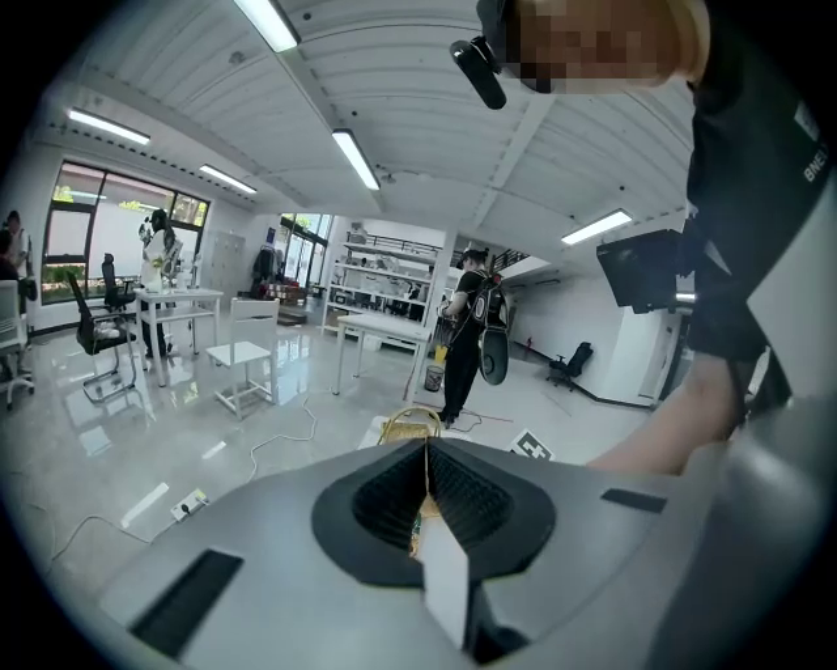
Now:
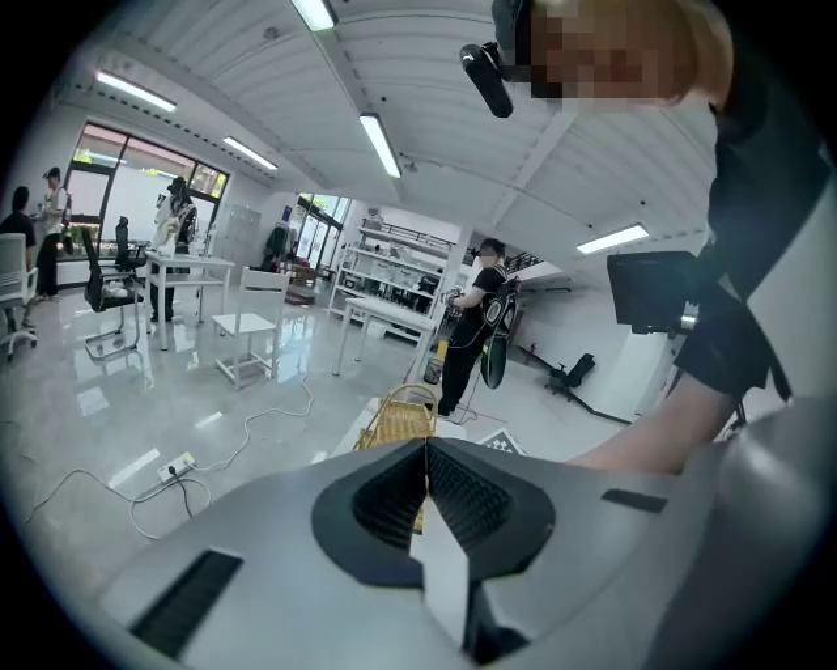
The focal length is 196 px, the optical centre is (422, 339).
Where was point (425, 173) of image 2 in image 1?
[403, 182]
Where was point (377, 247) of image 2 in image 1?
[364, 261]
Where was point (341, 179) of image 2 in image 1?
[321, 197]
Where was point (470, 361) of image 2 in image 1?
[470, 363]
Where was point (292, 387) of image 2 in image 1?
[294, 411]
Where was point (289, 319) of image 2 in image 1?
[284, 341]
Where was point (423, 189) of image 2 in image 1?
[402, 198]
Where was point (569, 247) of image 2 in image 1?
[554, 240]
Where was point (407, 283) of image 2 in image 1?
[397, 293]
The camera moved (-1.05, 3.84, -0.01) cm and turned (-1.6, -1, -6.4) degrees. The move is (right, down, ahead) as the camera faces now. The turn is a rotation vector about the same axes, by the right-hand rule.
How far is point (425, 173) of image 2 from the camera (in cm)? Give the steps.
Same point in image 1: (403, 182)
Lens distortion: too large to triangulate
Depth by eye ~ 256.1 cm
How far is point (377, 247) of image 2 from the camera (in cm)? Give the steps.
Same point in image 1: (364, 261)
Lens distortion: small
With the camera's turn undone = (364, 261) rotated by (1.6, 1, 6.4) degrees = (376, 249)
Disparity in y = 249 - 247 = 2 px, too small to triangulate
Depth by eye ~ 367.5 cm
